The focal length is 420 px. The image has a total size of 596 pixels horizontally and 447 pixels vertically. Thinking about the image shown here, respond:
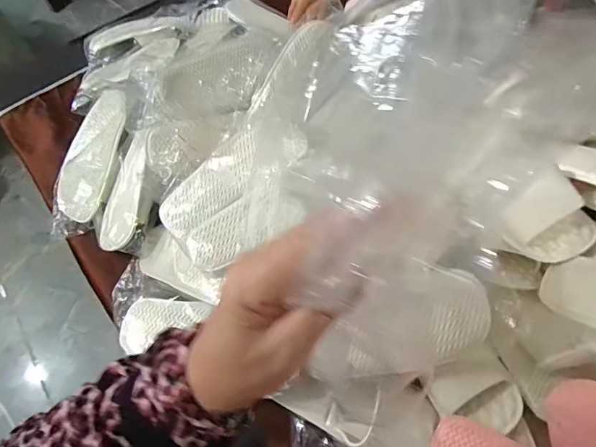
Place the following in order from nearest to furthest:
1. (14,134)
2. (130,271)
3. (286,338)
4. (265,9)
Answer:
(286,338), (130,271), (14,134), (265,9)

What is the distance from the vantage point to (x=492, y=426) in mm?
510

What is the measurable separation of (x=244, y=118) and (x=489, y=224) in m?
0.377

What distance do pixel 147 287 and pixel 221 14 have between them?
60.1cm

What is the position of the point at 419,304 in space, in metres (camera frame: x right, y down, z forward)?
(0.145, 0.097, 0.516)

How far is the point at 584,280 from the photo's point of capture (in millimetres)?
541

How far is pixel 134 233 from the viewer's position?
628 mm

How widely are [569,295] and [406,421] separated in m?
0.252

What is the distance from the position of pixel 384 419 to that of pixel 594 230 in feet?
1.207

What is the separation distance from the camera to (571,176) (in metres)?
0.591

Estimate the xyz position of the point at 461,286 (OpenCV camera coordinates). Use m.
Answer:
(0.190, 0.074, 0.506)

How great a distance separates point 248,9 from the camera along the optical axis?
2.942 feet

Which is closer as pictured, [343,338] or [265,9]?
[343,338]

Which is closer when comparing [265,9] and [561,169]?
[561,169]

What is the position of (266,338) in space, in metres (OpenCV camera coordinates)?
(-0.015, 0.054, 0.195)

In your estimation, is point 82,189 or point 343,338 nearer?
point 343,338

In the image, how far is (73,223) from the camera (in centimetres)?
69.5

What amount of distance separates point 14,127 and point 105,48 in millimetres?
241

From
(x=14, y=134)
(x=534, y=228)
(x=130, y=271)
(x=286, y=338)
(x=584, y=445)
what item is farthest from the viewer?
(x=14, y=134)

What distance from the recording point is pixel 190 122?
2.008 feet

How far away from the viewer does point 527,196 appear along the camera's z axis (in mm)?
578

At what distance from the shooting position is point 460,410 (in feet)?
1.712

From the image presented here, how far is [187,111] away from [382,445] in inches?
20.56
